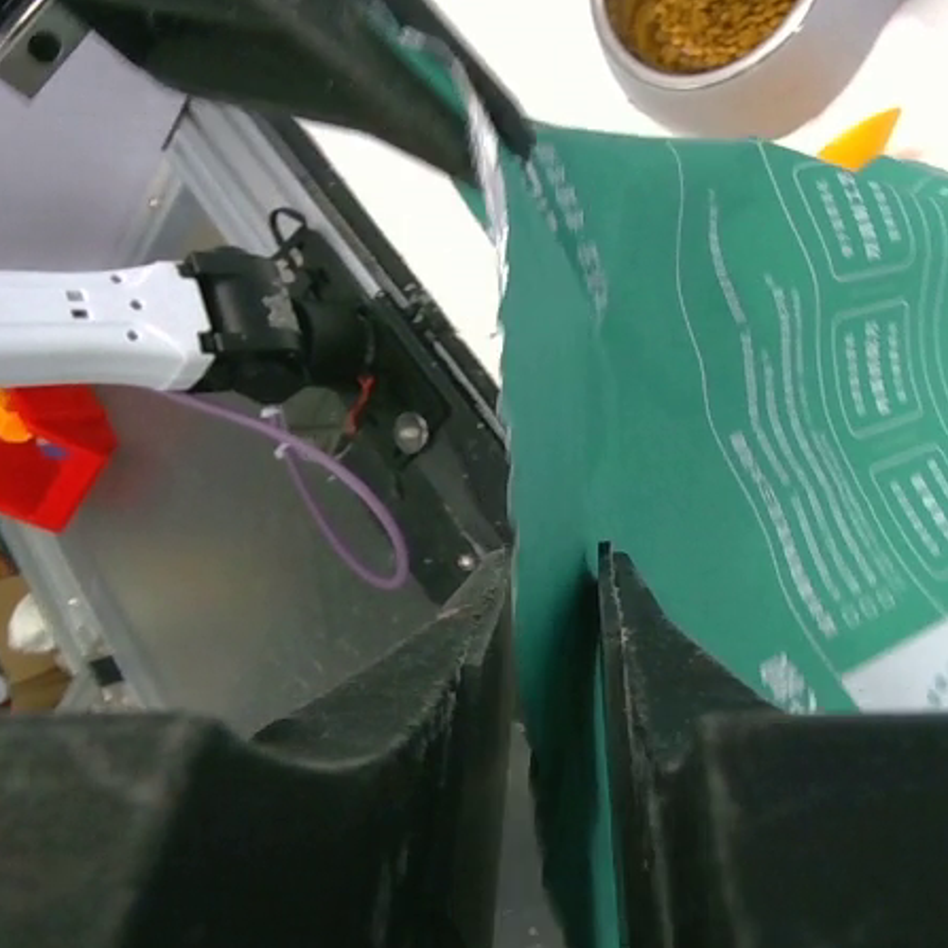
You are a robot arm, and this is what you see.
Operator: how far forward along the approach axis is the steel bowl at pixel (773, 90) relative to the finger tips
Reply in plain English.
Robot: The forward distance from the fingertips along the approach axis to the steel bowl is 332 mm.
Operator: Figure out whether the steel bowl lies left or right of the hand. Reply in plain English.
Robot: In the photo, the steel bowl is found to the right of the gripper.
